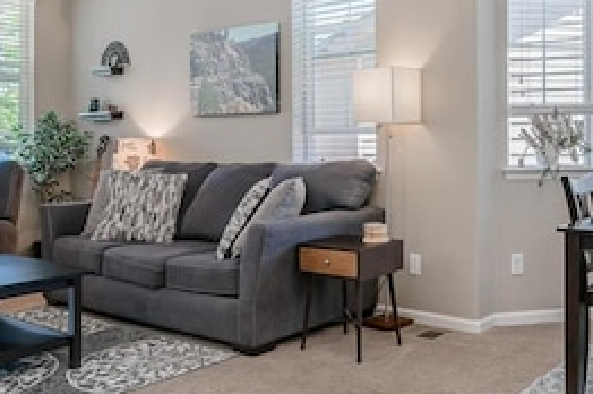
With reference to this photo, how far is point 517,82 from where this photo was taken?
4076 millimetres

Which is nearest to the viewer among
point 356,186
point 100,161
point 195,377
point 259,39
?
point 195,377

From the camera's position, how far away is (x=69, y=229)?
5.21m

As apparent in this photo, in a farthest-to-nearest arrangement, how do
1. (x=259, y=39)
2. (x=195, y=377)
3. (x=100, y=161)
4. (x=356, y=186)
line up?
1. (x=100, y=161)
2. (x=259, y=39)
3. (x=356, y=186)
4. (x=195, y=377)

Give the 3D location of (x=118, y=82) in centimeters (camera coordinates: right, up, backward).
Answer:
(-148, 102, -640)

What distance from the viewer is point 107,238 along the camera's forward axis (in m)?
4.95

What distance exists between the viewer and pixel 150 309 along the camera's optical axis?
14.0 feet

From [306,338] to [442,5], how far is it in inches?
82.4

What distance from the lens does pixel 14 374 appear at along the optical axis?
3641 millimetres

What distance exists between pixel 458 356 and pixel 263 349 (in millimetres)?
1021

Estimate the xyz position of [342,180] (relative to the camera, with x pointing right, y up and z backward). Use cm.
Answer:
(31, 11, -434)

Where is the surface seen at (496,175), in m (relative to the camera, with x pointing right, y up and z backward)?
(1.23, 0.13, -4.06)

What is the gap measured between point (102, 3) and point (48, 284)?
3622mm

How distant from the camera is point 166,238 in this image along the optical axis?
15.6 ft

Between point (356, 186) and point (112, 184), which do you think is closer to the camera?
point (356, 186)

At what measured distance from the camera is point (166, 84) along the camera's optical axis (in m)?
5.95

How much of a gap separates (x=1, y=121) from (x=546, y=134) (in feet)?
15.8

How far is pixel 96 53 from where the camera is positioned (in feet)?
21.7

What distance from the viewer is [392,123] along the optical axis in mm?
4094

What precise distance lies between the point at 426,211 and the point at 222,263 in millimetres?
1237

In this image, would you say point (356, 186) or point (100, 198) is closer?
point (356, 186)

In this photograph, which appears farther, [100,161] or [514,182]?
[100,161]

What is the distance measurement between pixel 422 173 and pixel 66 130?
12.0ft
